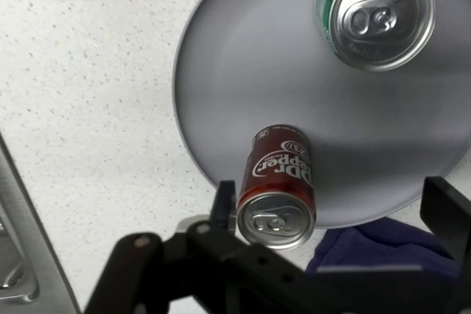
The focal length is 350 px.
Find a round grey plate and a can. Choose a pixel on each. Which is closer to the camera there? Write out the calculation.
Round grey plate: at (390, 122), depth ≈ 31.4 cm
Can: at (276, 205), depth ≈ 23.3 cm
Depths: 23.3 < 31.4
Answer: can
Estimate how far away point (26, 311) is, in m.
0.463
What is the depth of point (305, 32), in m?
0.279
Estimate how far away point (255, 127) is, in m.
0.321
